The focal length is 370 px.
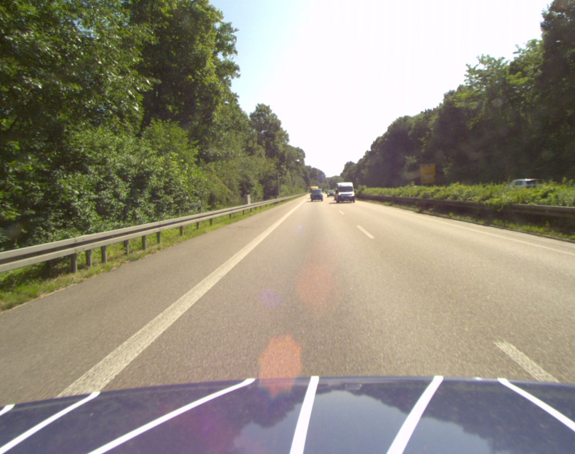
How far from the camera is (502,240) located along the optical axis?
10510mm

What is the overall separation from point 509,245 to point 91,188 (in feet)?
39.4

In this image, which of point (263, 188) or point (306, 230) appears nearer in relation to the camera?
point (306, 230)

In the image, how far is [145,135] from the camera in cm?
2006

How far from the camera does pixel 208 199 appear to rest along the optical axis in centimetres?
2186

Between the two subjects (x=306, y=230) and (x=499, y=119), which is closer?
(x=306, y=230)

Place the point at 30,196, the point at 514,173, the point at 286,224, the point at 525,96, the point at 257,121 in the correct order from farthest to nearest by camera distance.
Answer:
the point at 257,121 → the point at 525,96 → the point at 514,173 → the point at 286,224 → the point at 30,196

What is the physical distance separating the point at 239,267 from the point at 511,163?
4488 centimetres

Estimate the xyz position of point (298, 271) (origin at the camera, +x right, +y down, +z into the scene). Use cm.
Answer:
(26, 90, 768)

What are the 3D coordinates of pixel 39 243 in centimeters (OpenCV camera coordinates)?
(-607, 35, 963)

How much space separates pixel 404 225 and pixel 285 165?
2430 inches

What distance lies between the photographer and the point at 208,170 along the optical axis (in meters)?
24.3

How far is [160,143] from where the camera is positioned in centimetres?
1767

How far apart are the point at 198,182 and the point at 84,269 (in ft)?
40.6

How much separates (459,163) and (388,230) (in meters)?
60.0

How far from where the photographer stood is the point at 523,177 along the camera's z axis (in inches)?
1563

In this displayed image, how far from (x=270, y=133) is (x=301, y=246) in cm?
6690

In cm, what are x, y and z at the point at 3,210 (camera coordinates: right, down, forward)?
(-593, -39, 819)

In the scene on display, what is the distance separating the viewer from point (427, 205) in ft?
76.6

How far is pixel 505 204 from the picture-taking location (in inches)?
488

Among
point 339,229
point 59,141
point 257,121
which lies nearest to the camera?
point 59,141

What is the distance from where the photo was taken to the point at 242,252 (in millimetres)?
10510

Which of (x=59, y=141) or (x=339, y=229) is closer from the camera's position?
(x=59, y=141)
